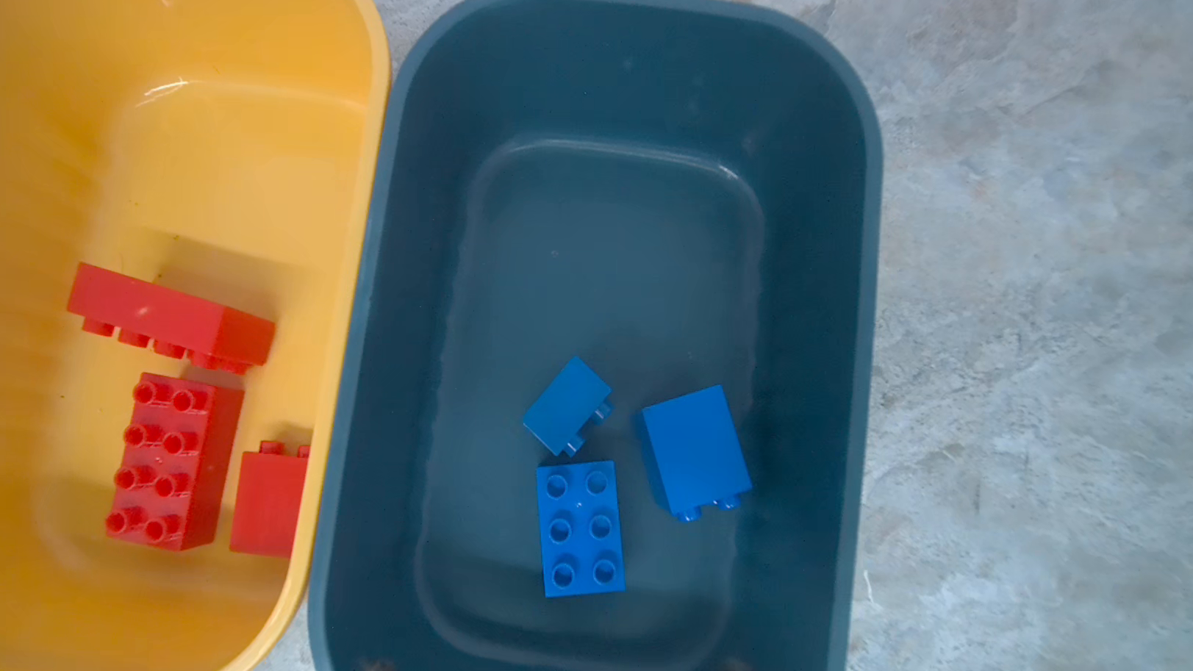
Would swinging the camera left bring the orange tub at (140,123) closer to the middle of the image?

yes

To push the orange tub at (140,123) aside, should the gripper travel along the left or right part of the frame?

left

